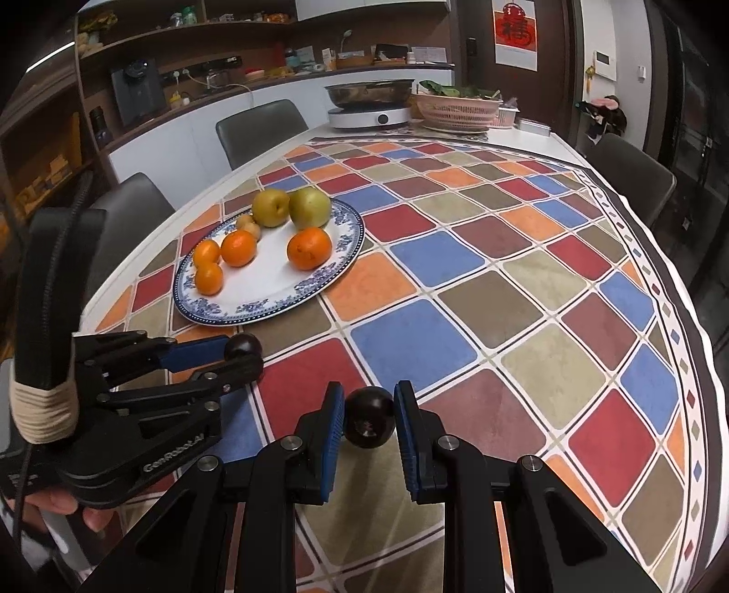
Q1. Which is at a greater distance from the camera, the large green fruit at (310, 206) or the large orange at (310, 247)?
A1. The large green fruit

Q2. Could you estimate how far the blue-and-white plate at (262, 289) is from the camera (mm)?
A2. About 246mm

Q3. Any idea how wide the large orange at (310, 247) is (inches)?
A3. About 1.6in

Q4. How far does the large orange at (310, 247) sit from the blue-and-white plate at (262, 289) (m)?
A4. About 0.060m

